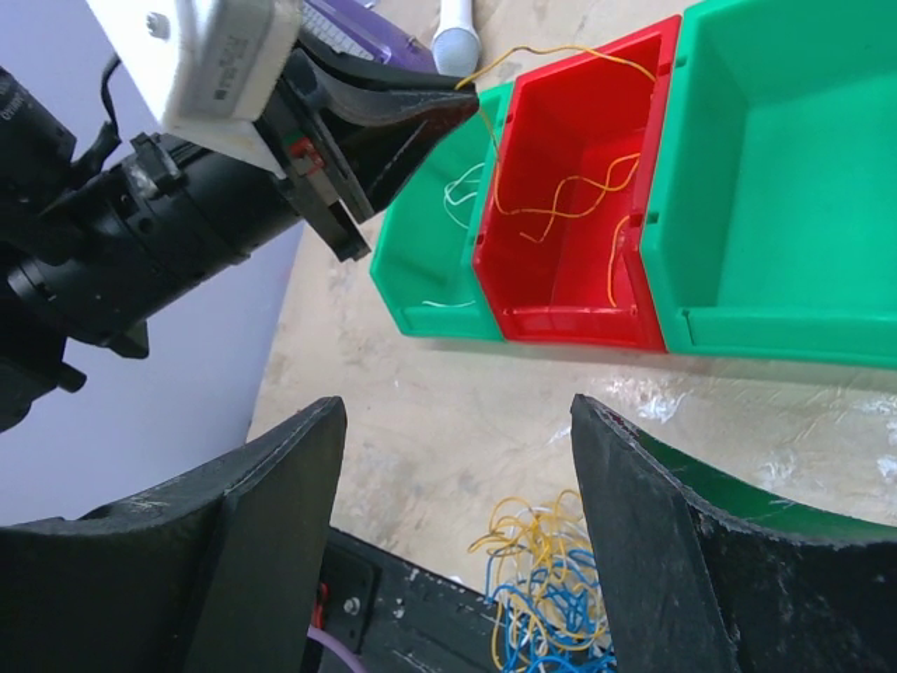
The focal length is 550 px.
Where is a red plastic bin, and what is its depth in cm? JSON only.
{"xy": [586, 111], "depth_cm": 37.9}
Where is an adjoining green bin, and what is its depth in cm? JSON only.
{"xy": [771, 237], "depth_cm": 30.3}
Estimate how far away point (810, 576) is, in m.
0.049
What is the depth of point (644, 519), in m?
0.090
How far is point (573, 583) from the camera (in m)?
0.333
